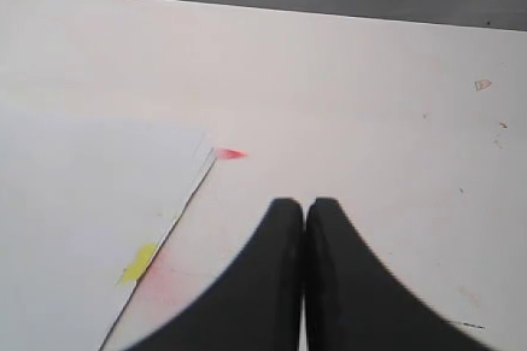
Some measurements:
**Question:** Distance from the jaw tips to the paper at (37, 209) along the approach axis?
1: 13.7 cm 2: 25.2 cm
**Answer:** 2

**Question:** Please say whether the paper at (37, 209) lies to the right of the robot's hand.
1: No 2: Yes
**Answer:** 1

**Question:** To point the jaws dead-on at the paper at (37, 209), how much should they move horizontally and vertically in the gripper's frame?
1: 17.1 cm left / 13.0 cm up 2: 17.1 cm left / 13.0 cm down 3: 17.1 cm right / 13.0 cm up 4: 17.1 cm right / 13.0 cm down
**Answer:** 2

